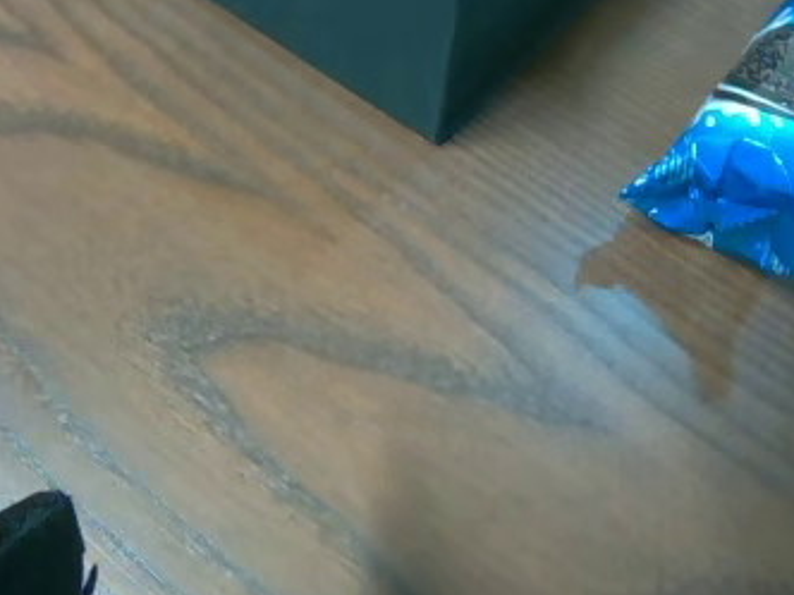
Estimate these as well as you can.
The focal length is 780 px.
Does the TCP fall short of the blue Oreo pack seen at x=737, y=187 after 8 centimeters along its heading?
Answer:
yes
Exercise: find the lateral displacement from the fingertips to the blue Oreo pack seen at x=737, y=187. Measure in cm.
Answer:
right by 7.6
